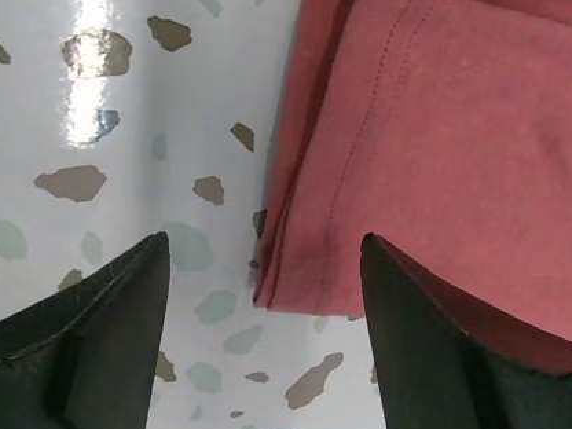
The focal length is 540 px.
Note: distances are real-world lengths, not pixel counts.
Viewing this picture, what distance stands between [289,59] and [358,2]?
25 mm

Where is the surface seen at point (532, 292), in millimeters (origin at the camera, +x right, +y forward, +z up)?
(90, 202, -28)

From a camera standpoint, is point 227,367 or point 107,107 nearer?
point 107,107

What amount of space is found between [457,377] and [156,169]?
4.45 inches

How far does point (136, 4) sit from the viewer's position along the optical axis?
0.466ft

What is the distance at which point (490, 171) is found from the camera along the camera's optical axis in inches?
6.98

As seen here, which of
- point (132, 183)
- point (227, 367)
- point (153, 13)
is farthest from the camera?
point (227, 367)

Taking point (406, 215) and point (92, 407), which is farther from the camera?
point (406, 215)

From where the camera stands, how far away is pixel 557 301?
20.5cm

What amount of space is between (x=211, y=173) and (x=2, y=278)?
0.255 feet

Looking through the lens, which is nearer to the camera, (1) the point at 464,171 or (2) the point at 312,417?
(1) the point at 464,171

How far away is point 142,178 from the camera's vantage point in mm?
164

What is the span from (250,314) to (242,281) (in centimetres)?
1.4

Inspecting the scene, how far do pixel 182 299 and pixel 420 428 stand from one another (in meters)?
0.107

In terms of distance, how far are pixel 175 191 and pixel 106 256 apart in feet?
0.106

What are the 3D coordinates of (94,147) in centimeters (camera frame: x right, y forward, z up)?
(-5.7, 15.8, 2.0)

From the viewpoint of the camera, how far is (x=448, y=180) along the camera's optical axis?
17.7cm

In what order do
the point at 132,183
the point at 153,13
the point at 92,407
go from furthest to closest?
the point at 132,183 → the point at 153,13 → the point at 92,407

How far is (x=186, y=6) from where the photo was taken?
144 millimetres

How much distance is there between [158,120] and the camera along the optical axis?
157 millimetres

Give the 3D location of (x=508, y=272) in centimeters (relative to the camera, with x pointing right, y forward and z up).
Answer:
(7.9, 19.7, -2.1)

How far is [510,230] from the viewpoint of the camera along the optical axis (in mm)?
189

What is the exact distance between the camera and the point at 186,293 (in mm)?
185
